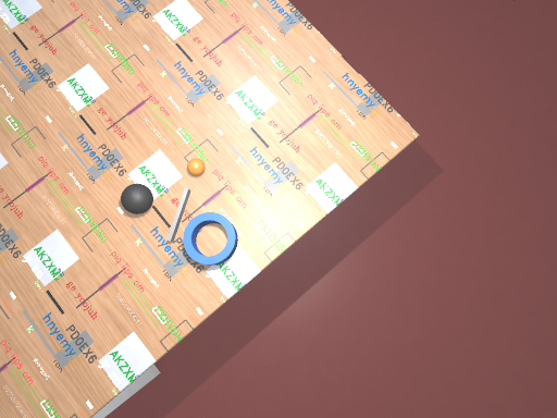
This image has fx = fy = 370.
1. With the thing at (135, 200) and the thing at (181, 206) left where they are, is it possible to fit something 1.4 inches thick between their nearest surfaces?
Yes.
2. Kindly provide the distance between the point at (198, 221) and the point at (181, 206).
2.5 inches.
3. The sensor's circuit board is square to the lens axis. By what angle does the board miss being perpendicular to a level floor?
80°.
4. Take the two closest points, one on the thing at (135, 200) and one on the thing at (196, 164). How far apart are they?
3.6 inches.
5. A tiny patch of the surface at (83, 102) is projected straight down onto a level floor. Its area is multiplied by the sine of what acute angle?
90°.
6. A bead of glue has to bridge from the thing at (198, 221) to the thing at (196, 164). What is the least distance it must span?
3.7 inches.
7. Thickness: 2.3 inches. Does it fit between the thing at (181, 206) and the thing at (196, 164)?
No.
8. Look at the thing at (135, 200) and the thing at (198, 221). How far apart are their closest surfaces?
3.8 inches.
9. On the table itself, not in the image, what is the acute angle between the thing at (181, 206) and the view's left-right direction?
74°.
